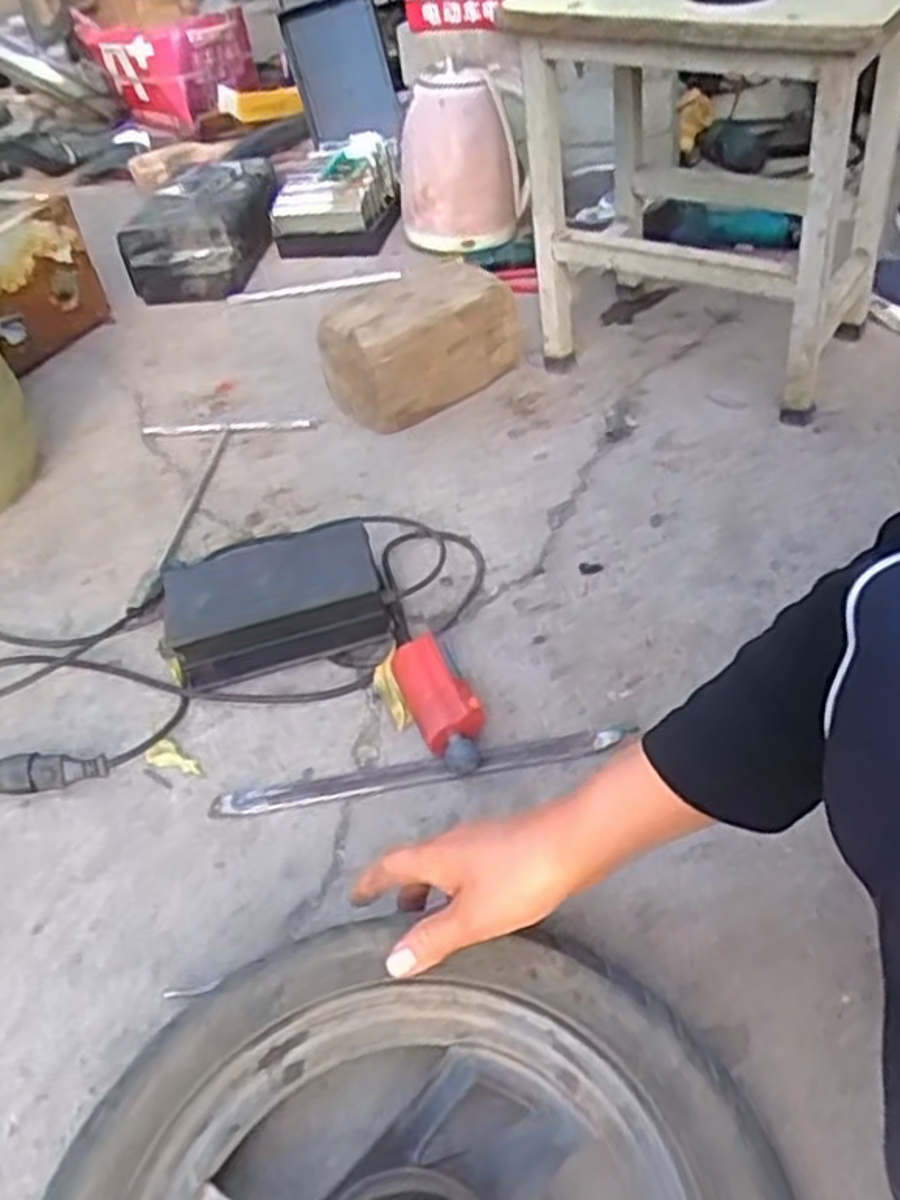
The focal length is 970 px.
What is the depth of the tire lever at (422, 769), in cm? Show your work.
Edge pixels: (208, 810), (625, 739)
True size ≈ 30.5 cm
Size in pixels = √((625 - 208)² + (810 - 739)²) = 423 px
Distance = focal length × true size / size in pixels = 970 × 30.5 / 423 = 69.9 cm
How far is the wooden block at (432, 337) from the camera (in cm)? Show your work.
Edge pixels: (326, 386), (517, 309)
True size ≈ 22.3 cm
Size in pixels = √((517 - 326)² + (386 - 309)²) = 206 px
Distance = focal length × true size / size in pixels = 970 × 22.3 / 206 = 105.0 cm
